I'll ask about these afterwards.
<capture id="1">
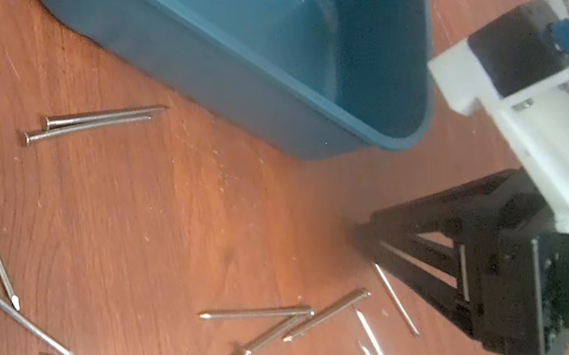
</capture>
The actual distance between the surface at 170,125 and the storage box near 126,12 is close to 7.1cm.
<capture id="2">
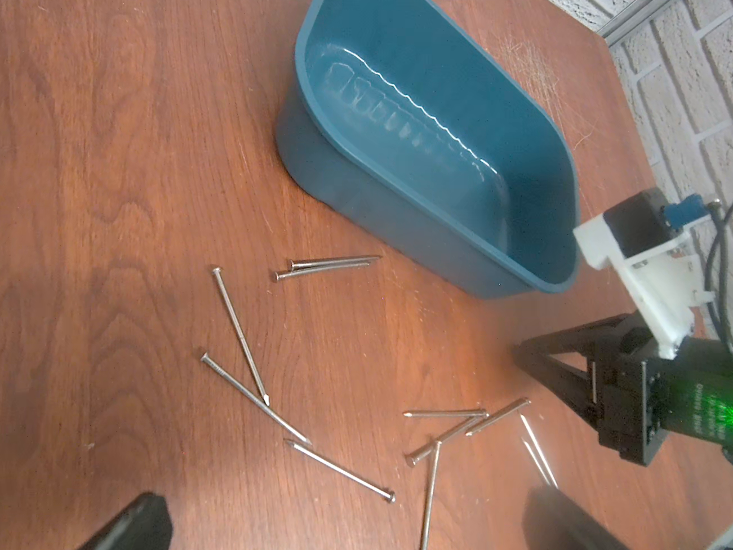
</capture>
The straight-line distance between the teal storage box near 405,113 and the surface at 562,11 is 48.2cm.
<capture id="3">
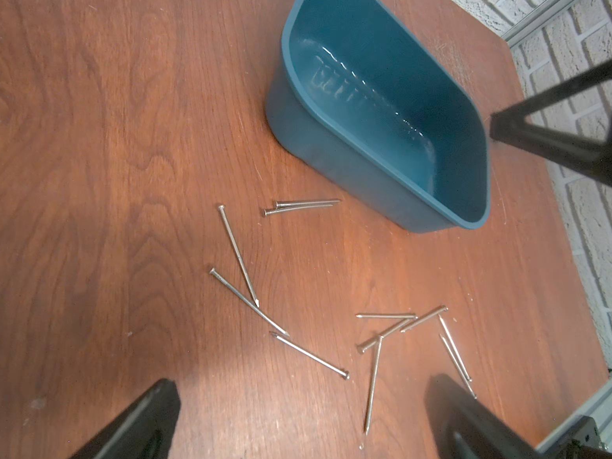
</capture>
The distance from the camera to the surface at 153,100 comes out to 19.3cm.
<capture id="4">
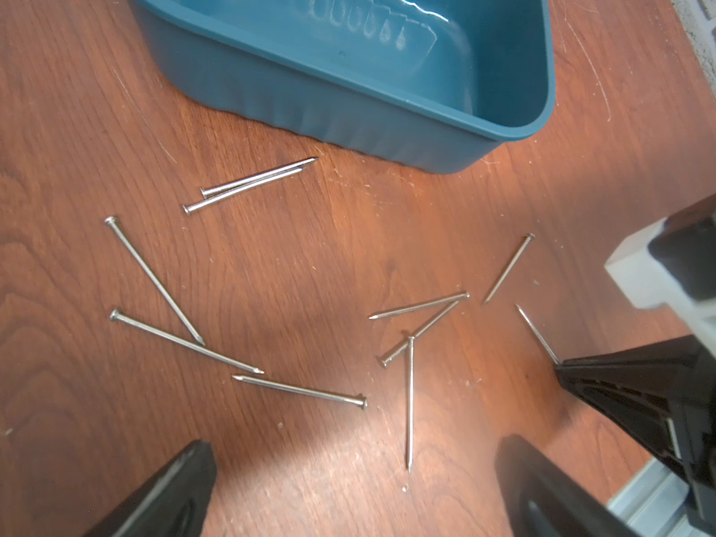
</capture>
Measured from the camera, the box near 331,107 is 16.0cm away.
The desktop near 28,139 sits 15.0cm from the camera.
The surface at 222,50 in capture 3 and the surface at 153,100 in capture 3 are 7.9cm apart.
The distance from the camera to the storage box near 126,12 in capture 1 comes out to 20.4cm.
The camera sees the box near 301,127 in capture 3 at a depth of 20.1cm.
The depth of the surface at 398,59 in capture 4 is 23.6cm.
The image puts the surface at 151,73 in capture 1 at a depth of 25.1cm.
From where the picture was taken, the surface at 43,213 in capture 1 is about 20.0cm away.
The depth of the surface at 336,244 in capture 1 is 33.5cm.
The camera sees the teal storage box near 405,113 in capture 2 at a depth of 33.2cm.
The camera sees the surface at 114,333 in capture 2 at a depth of 17.3cm.
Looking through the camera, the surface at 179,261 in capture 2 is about 19.9cm away.
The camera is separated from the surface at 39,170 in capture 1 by 20.2cm.
